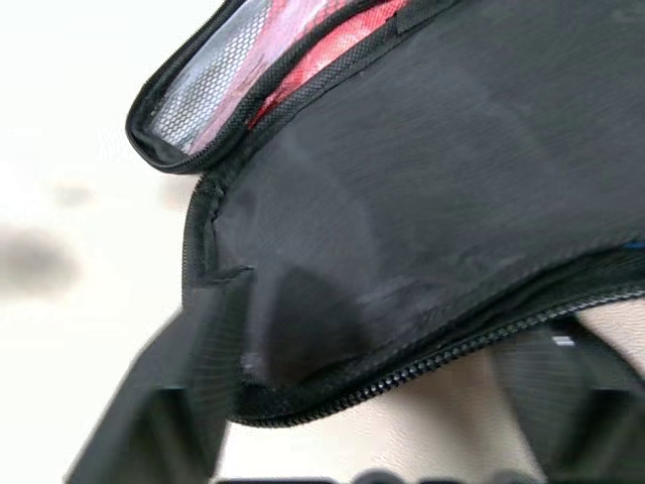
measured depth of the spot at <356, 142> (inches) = 4.6
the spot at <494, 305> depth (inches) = 2.9
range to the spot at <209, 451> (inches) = 2.7
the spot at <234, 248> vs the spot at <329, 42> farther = spot at <329, 42>
